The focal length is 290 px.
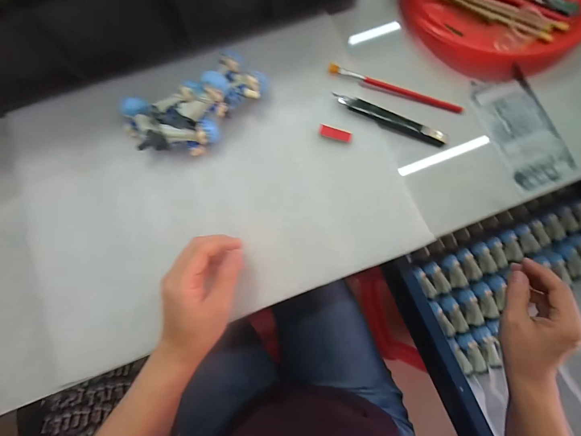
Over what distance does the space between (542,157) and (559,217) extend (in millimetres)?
280

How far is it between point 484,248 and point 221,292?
1.564ft

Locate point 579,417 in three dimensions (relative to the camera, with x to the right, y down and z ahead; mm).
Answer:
(475, 328, 474)

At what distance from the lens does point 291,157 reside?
0.34 m

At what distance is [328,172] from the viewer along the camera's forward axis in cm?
33.1

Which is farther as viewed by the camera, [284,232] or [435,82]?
[435,82]

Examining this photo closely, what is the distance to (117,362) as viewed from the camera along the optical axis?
29.3 cm

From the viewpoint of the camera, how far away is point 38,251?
307 millimetres

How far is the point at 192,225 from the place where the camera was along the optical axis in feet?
1.04

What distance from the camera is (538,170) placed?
1.107 feet

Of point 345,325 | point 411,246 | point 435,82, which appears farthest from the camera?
point 345,325

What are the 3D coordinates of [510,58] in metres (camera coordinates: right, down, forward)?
(0.275, -0.199, 0.360)

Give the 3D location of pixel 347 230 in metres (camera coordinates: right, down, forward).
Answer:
(0.063, 0.014, 0.316)

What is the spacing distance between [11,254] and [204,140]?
23.6cm

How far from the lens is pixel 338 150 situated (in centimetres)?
33.4

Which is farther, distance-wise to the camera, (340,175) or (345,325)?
(345,325)

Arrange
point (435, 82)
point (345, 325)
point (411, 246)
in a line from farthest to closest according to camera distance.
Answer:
point (345, 325)
point (435, 82)
point (411, 246)

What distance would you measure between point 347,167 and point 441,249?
29.0 centimetres

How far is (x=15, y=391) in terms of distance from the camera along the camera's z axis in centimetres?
28.2

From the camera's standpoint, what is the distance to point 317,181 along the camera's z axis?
0.33 metres

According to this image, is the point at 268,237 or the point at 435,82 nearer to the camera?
the point at 268,237

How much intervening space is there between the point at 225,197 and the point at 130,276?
131mm

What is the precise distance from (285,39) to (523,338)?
42.3 cm
